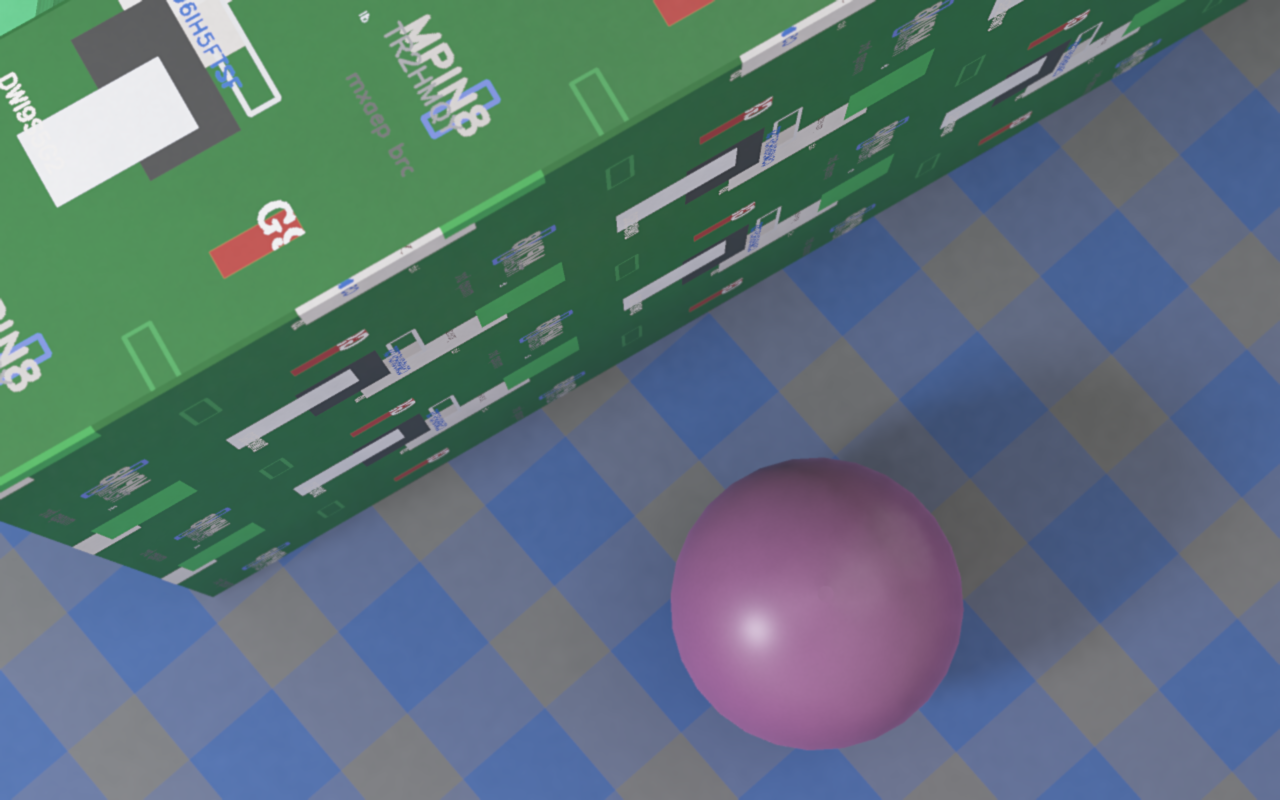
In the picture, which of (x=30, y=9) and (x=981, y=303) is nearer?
(x=30, y=9)

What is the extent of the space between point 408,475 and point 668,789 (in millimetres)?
83

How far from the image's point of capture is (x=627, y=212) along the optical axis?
38.0 cm

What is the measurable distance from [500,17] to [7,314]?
0.077 m

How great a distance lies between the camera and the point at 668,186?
379 millimetres

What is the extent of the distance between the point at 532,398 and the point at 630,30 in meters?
0.170

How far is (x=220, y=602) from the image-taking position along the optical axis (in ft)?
1.662

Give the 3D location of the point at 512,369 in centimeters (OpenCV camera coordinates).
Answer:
(-2.3, -0.6, 45.1)

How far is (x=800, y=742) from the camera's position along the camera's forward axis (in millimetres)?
466

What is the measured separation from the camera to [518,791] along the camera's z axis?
501 mm

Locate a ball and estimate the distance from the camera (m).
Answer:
(816, 603), 0.449 m

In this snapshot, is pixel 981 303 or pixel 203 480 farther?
pixel 981 303

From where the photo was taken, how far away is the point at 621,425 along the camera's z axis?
1.677 ft

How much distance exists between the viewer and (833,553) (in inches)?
17.76

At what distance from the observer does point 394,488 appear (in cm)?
50.4

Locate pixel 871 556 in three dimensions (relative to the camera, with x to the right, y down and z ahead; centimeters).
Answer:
(4.3, 2.9, 45.2)

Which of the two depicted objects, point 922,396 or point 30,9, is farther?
point 922,396

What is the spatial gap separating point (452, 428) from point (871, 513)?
8.3 cm
